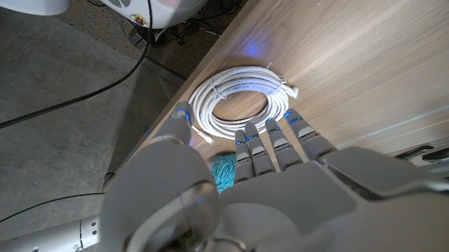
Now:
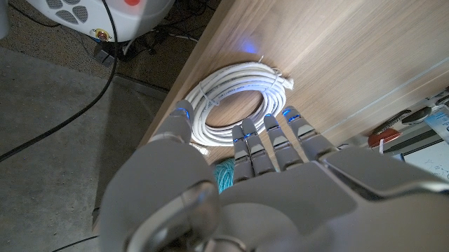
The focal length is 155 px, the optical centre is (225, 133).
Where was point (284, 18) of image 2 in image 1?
[292, 33]
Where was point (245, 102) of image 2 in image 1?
[252, 102]
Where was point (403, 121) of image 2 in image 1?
[424, 157]
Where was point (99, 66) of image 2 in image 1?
[132, 47]
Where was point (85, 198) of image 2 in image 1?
[101, 163]
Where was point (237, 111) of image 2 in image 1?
[244, 109]
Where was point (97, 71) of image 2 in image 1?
[129, 52]
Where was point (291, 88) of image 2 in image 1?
[295, 97]
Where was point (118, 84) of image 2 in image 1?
[145, 67]
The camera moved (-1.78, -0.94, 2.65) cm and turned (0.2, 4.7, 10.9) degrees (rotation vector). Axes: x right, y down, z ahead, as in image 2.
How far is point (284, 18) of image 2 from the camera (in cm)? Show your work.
In image 1: (292, 33)
Lens distortion: small, but non-square pixels can throw off triangulation
Estimated depth ≈ 15.3 cm
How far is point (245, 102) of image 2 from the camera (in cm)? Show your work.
In image 1: (252, 102)
Lens distortion: small
Without the rotation = (252, 102) rotated by (-0.2, -4.7, -10.9) degrees = (233, 100)
Shift in x = 233 - 245 = -12 px
Pixels from centre = 233 - 225 = 8 px
Depth = (focal length × move right - pixels from centre × move ahead) / shift = (155 × (-1.78) - 8 × 2.65) / (-12) = (-275.9 - 21.2) / (-12) = -297.1 / (-12) = 24.8 cm
